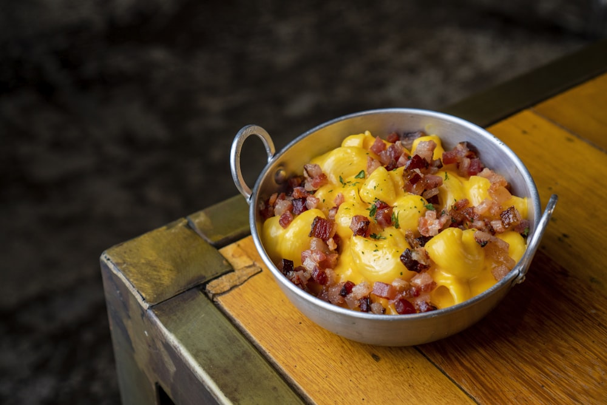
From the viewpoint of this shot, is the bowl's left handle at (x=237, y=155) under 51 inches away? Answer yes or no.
yes
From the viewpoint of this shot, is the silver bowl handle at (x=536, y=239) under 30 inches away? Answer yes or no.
yes
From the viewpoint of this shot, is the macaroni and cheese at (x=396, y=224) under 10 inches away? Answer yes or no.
no
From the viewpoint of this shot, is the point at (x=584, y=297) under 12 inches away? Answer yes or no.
no
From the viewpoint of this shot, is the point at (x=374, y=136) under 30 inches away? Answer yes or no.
yes
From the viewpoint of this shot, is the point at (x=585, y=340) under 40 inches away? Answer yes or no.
yes
